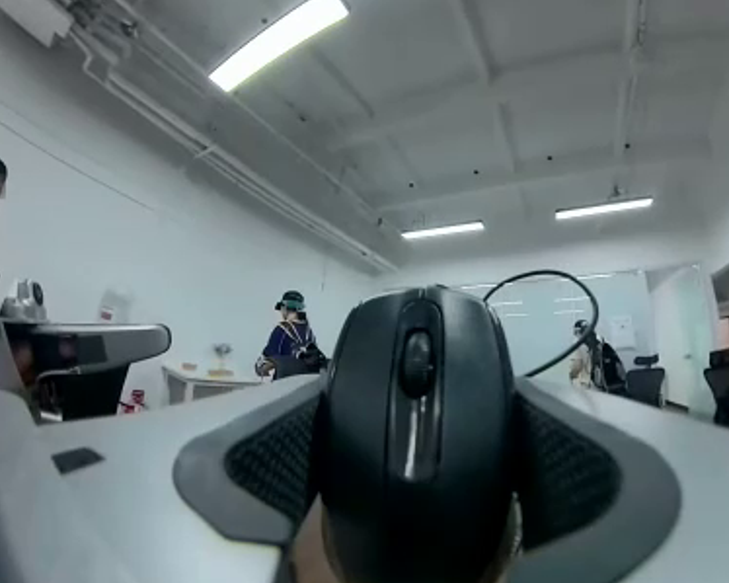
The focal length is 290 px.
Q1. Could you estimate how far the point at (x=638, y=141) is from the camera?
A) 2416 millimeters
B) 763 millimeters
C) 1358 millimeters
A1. A) 2416 millimeters

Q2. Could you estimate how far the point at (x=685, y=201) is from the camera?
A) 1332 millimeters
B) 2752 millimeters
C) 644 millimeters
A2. B) 2752 millimeters

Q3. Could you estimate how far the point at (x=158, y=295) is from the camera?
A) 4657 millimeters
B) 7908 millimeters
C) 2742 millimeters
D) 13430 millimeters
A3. C) 2742 millimeters

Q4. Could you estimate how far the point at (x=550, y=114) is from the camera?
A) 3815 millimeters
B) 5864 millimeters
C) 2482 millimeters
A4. C) 2482 millimeters

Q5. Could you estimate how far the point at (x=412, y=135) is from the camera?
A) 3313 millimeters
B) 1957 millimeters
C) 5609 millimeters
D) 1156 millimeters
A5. A) 3313 millimeters

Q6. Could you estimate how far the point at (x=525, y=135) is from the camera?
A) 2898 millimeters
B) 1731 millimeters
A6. A) 2898 millimeters

